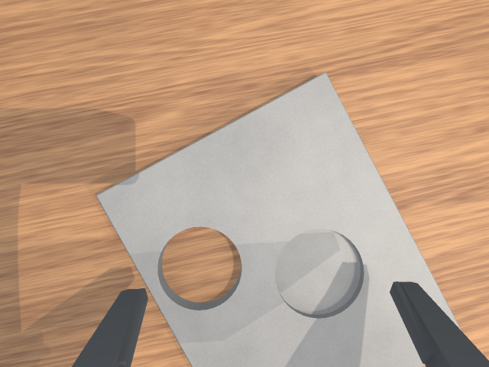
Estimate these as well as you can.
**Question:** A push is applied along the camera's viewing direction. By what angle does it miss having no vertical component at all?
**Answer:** 87°

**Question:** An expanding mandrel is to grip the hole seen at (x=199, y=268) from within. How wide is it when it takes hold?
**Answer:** 1.5 inches

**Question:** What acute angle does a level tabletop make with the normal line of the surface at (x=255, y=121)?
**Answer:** 90°

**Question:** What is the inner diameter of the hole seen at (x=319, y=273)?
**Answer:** 1.6 inches

